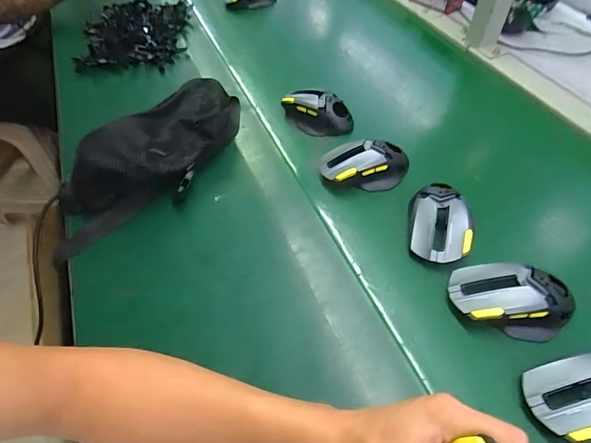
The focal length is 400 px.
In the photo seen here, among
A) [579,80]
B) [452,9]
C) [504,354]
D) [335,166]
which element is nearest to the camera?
[504,354]

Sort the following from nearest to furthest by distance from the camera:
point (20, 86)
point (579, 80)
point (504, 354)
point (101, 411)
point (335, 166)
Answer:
point (101, 411)
point (504, 354)
point (335, 166)
point (579, 80)
point (20, 86)

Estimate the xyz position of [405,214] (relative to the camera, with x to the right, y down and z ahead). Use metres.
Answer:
(0.130, -0.009, 0.479)

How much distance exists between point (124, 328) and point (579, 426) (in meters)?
0.418

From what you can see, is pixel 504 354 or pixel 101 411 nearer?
pixel 101 411

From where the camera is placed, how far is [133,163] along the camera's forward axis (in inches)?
18.20

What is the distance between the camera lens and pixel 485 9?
658mm

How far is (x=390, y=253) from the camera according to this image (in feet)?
1.519

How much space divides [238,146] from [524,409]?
44.1 cm

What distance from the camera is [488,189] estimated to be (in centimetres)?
103.3

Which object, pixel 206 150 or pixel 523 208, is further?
pixel 523 208

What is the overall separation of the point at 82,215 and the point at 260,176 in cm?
23.8

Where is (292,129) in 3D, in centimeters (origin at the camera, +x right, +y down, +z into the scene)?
(-0.6, -13.9, 59.8)

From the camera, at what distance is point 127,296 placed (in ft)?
1.416

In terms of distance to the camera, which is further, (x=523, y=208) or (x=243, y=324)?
(x=523, y=208)

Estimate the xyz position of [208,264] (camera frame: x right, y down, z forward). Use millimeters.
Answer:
(-99, 49, 445)

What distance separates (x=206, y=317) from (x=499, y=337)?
293 mm

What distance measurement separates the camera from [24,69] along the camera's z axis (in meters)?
0.911

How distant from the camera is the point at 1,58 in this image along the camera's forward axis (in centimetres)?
90.3

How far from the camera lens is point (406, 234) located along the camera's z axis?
1.515ft

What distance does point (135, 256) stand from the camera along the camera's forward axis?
45.6 cm

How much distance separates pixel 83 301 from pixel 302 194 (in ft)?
0.937

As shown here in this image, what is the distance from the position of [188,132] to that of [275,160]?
12.2 cm
